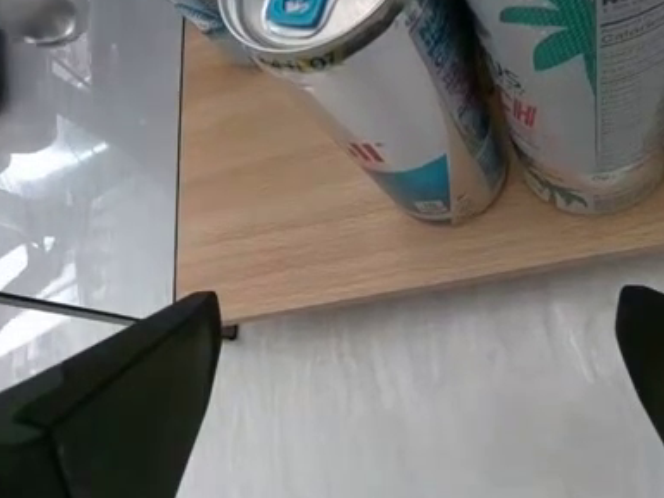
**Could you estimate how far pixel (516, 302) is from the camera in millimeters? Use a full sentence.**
The photo places pixel (516, 302) at a depth of 262 mm.

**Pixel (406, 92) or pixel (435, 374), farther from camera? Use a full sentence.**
Of pixel (406, 92) and pixel (435, 374), the one farther from the camera is pixel (435, 374).

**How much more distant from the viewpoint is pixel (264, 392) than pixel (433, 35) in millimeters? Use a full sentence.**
The front-to-back separation from pixel (433, 35) back to pixel (264, 392) is 172 mm.

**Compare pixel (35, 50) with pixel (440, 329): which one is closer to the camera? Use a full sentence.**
Comparing how far pixel (35, 50) and pixel (440, 329) are from the camera, the nearer is pixel (440, 329).

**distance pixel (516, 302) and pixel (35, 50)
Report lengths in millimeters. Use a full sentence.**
Measured point to point, pixel (516, 302) and pixel (35, 50) are 457 mm apart.

